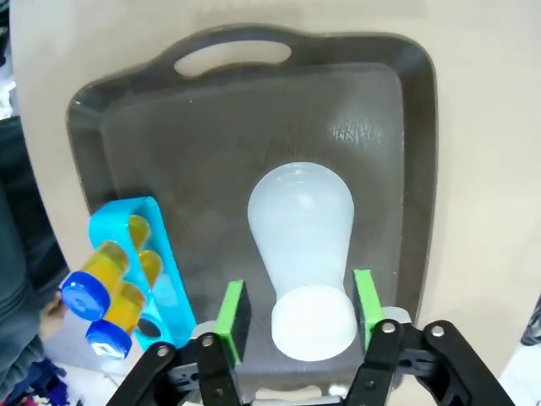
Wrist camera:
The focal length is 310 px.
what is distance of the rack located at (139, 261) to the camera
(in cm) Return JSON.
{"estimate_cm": 21.5}

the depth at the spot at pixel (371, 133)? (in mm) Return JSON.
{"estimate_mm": 226}

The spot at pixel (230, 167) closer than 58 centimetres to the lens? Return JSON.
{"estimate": true}

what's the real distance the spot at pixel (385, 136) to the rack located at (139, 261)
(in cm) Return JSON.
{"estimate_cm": 21.2}

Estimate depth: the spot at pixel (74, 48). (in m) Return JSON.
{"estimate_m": 0.206}

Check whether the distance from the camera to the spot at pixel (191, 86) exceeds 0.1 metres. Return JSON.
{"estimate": true}

